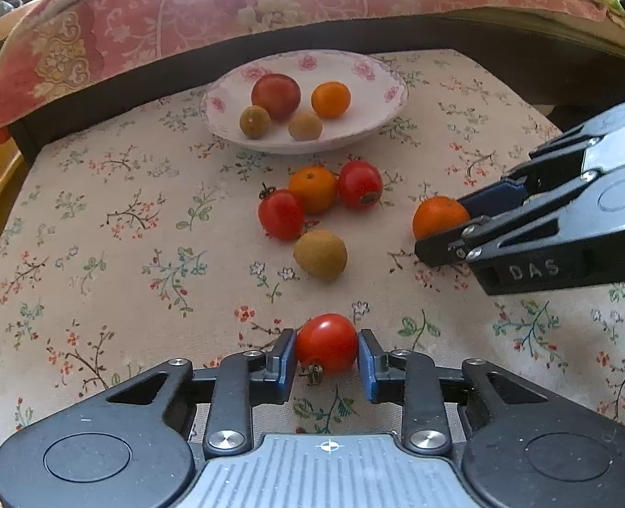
Query: How far does the small red tomato at pixel (325, 342) sit from the flowered tablecloth at pixel (101, 234)?
Result: 19.7 cm
Query: Depth to the small red tomato at pixel (325, 342), please.
Result: 13.6 cm
Query: What's the camera depth reading for the flowered tablecloth at pixel (101, 234)?
Result: 22.7 cm
Query: Is the point at (96, 36) out past 20 cm from the camera? Reply YES or NO.
Result: YES
Query: In terms of distance to the camera, which is greater: the point at (505, 385) or the point at (411, 357)?
Result: the point at (411, 357)
